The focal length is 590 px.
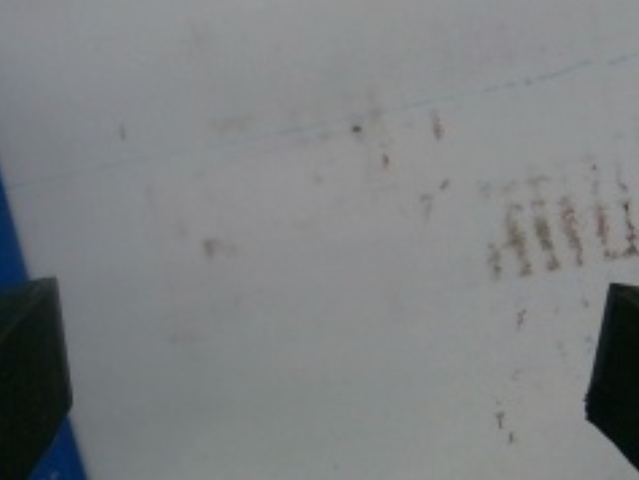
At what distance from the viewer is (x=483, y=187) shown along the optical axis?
244 millimetres

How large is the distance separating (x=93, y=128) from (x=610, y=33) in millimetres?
208

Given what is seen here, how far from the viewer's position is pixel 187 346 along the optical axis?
245 millimetres

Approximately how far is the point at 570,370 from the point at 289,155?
0.15 metres

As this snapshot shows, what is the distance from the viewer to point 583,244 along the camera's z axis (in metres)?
0.25

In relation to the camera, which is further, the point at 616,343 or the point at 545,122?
the point at 545,122

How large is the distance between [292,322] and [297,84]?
0.10 meters

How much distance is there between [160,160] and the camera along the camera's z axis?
236 mm

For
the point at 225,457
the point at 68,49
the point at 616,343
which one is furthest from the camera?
the point at 225,457

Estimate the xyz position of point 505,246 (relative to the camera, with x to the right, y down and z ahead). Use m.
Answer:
(0.075, 0.003, 0.247)

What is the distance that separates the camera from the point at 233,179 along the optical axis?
0.782 ft

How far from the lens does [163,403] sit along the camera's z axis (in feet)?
0.81

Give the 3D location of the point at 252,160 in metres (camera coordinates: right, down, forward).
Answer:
(-0.028, -0.032, 0.238)

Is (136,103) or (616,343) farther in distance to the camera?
(136,103)

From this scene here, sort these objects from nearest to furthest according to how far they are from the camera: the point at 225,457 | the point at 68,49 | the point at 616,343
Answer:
the point at 616,343
the point at 68,49
the point at 225,457

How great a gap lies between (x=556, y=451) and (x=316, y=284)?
128 mm

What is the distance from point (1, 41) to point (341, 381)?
7.77 inches

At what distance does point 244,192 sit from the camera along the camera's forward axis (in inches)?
9.41

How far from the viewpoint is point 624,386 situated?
0.09 metres

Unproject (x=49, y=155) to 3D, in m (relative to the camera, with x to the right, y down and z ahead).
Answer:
(-0.111, -0.035, 0.233)

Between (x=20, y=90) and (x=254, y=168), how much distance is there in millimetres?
100

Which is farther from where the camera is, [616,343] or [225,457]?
[225,457]

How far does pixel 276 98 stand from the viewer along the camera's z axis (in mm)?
236
